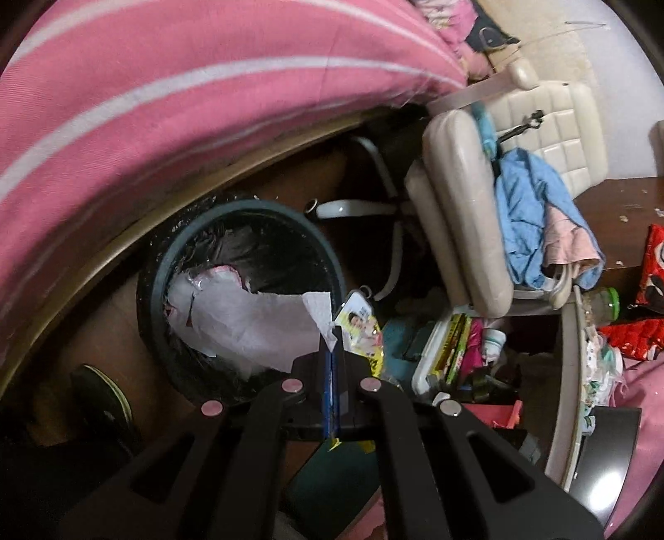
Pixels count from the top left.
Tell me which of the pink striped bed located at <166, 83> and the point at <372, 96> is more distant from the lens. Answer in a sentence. In terms of distance to the camera, between the pink striped bed located at <166, 83> and the point at <372, 96> the larger belongs to the point at <372, 96>.
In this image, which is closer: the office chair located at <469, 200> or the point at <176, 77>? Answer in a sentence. Depth-wise, of the office chair located at <469, 200> and the point at <176, 77>, the nearer is the point at <176, 77>.
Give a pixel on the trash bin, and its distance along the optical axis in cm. <160, 266>, 20.4 centimetres
